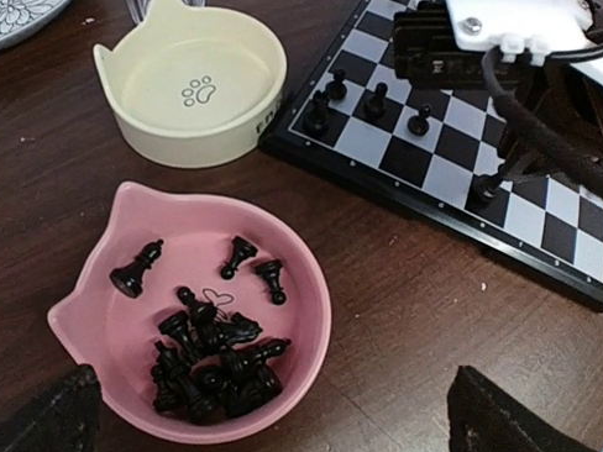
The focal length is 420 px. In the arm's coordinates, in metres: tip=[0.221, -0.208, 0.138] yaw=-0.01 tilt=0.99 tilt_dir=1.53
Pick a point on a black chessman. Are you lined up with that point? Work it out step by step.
Black chessman: pixel (127, 278)
Spot straight below the gripper: (264, 404)
Error right in the picture ≈ -0.074 m
Error up in the picture ≈ 0.061 m
Picture right, in the arm's axes = (cos(yaw), sin(yaw)) = (cos(-0.01), sin(-0.01)) = (1.000, -0.010)
Picture up, in the arm's axes = (-sin(yaw), cos(yaw)) = (0.010, 1.000)
Move = error right × picture right + error up × picture up = -0.074 × (1.000, -0.010) + 0.061 × (0.010, 1.000) = (-0.073, 0.062) m
New position = tip + move = (0.221, -0.208) + (-0.073, 0.062) = (0.148, -0.146) m
Length of the move = √((-0.073)² + 0.062²) = 0.096 m
Lined up (within 0.02 m)? 0.096 ≥ 0.02, so no
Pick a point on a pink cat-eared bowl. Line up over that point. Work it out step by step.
Pink cat-eared bowl: pixel (105, 329)
Spot straight below the gripper: (264, 404)
Error right in the picture ≈ -0.086 m
Error up in the picture ≈ 0.034 m
Picture right, in the arm's axes = (cos(yaw), sin(yaw)) = (cos(-0.01), sin(-0.01)) = (1.000, -0.010)
Picture up, in the arm's axes = (-sin(yaw), cos(yaw)) = (0.010, 1.000)
Move = error right × picture right + error up × picture up = -0.086 × (1.000, -0.010) + 0.034 × (0.010, 1.000) = (-0.086, 0.035) m
New position = tip + move = (0.221, -0.208) + (-0.086, 0.035) = (0.135, -0.173) m
Length of the move = √((-0.086)² + 0.035²) = 0.093 m
Already lined up (within 0.02 m)? 0.093 ≥ 0.02, so no
